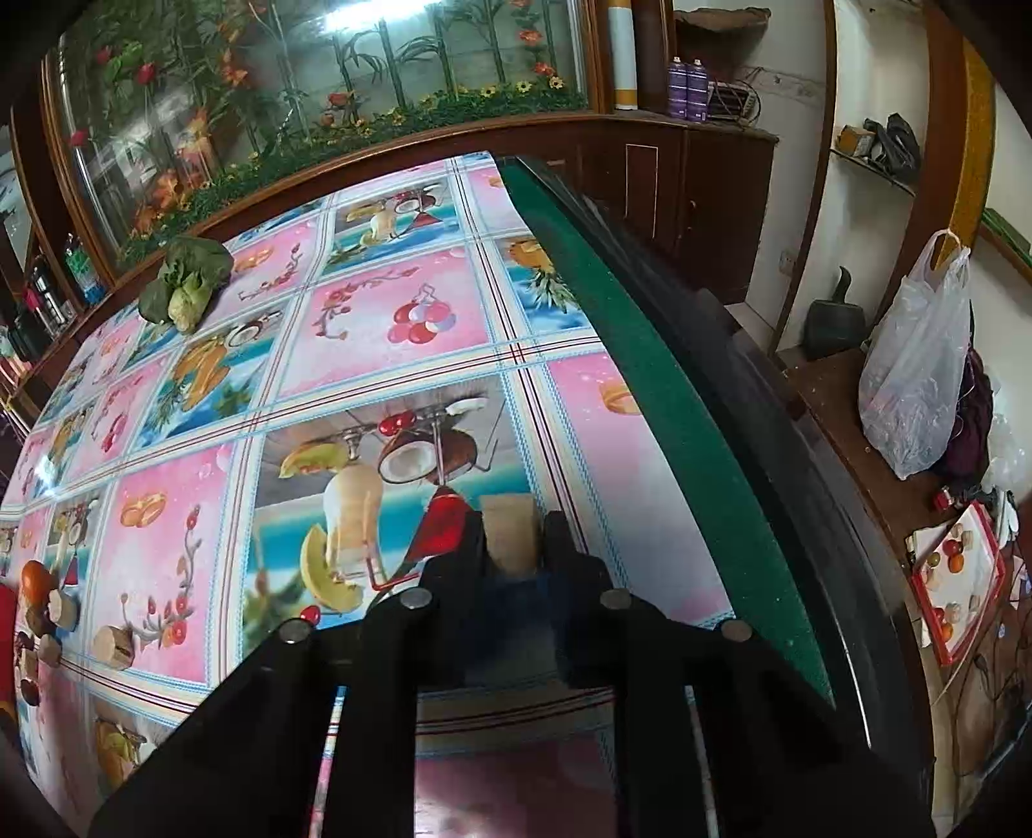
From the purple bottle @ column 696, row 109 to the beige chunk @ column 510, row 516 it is 131.5 centimeters.
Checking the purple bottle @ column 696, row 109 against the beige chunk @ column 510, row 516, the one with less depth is the beige chunk.
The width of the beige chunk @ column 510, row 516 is 1.6 centimeters.
